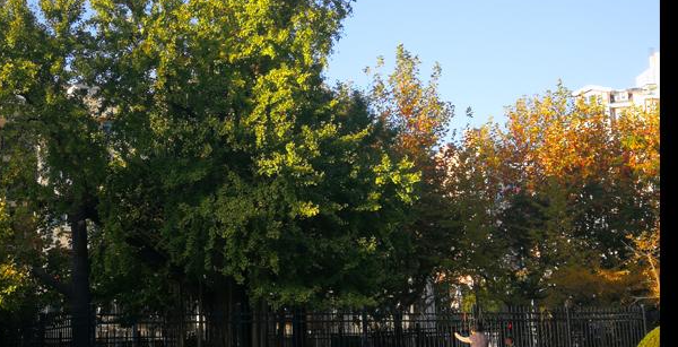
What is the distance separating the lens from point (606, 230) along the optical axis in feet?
125

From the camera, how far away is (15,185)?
2593cm

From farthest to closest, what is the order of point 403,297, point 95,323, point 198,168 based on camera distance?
point 403,297
point 198,168
point 95,323

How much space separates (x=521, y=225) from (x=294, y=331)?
1561 cm

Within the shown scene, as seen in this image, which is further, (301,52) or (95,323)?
(301,52)

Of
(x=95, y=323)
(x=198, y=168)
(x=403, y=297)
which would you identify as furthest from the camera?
(x=403, y=297)

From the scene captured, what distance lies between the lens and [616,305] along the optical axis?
109 feet

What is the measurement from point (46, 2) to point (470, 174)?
54.9 ft

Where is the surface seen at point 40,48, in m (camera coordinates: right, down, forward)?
(-7.91, -3.33, 25.23)

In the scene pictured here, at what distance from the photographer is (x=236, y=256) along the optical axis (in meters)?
25.8

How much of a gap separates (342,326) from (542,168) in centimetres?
1594

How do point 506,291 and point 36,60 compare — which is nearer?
point 36,60

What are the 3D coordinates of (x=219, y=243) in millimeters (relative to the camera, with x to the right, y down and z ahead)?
(-3267, 1924, 26516)

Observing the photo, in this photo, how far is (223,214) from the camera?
80.2 feet

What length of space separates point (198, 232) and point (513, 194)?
16627 mm

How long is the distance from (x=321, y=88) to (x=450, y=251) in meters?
8.75

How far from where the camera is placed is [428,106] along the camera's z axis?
3763cm

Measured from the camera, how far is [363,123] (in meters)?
30.9

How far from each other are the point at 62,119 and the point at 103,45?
276cm

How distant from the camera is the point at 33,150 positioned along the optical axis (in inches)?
1029

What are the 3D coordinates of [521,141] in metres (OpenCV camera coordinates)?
(7.39, -1.29, 40.13)

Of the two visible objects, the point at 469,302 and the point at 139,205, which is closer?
the point at 139,205

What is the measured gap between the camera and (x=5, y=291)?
56.0ft
